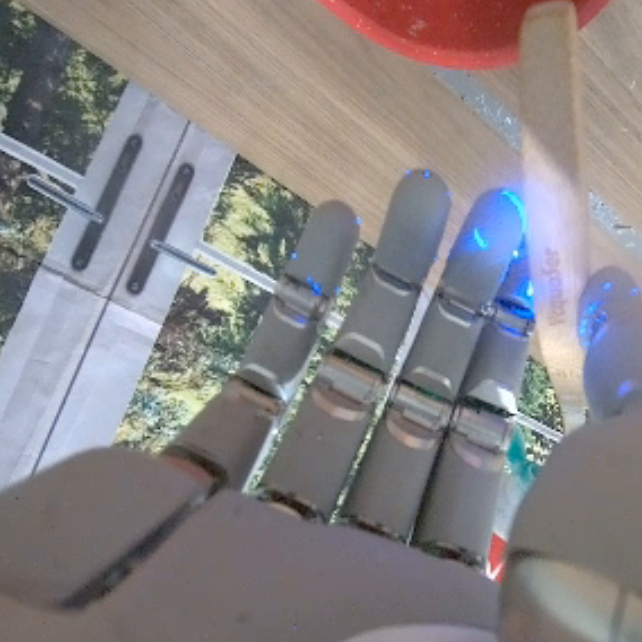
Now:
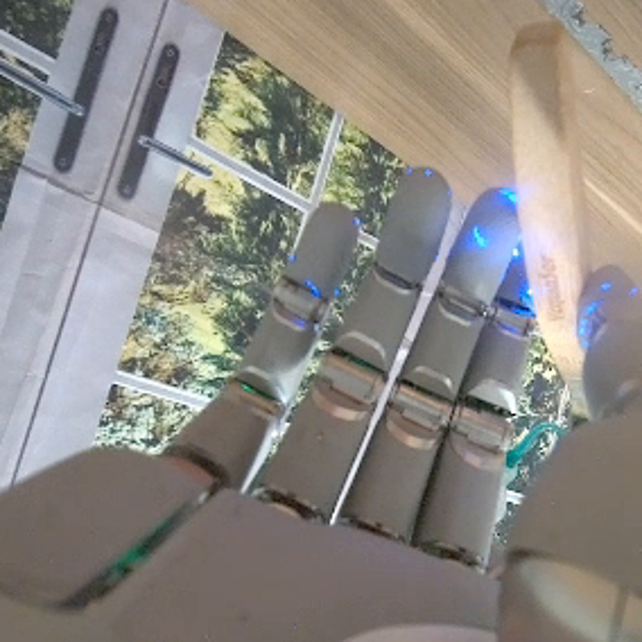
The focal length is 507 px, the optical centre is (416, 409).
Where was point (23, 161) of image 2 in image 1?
[44, 261]
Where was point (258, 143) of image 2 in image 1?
[261, 247]
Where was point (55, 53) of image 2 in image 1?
[83, 171]
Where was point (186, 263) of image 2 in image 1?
[185, 352]
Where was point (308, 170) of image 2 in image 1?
hidden
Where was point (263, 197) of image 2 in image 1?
[262, 294]
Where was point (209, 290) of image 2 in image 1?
[205, 378]
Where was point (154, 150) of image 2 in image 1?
[164, 252]
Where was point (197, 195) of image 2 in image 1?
[201, 292]
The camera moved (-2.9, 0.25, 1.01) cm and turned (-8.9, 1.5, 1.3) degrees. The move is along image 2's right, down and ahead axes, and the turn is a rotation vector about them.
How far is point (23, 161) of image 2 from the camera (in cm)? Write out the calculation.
Match in image 1: (44, 261)
Lens distortion: small, but non-square pixels can throw off triangulation
Estimated depth ≈ 39.0 cm
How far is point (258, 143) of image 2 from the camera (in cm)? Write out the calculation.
Match in image 1: (261, 247)
Lens distortion: small, but non-square pixels can throw off triangulation
Estimated depth ≈ 46.6 cm
